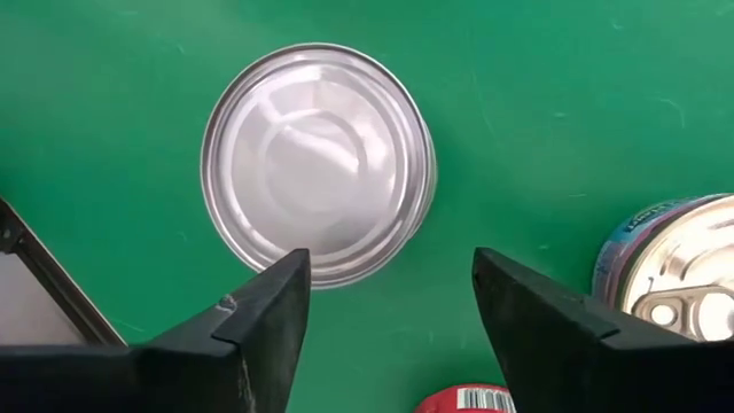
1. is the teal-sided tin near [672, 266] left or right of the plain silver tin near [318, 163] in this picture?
right
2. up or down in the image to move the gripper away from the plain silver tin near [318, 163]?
down
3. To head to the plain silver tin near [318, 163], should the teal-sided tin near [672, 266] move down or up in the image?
up
